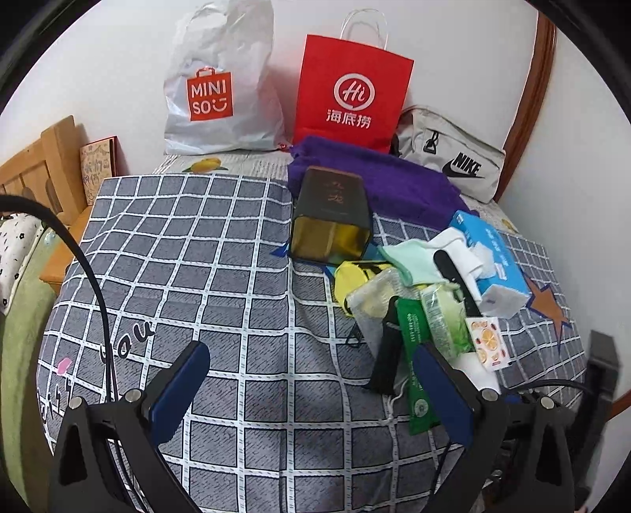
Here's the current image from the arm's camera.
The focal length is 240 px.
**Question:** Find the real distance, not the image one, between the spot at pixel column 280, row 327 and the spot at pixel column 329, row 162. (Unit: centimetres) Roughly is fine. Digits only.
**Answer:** 36

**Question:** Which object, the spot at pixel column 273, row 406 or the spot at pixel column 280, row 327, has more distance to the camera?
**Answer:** spot at pixel column 280, row 327

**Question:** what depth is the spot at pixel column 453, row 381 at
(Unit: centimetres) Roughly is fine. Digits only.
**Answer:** 7

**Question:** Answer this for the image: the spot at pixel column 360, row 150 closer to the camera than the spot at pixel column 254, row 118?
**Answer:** No

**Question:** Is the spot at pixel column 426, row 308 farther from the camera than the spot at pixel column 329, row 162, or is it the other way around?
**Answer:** spot at pixel column 329, row 162

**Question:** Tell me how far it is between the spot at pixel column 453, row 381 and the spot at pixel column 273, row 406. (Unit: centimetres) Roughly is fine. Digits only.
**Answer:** 13

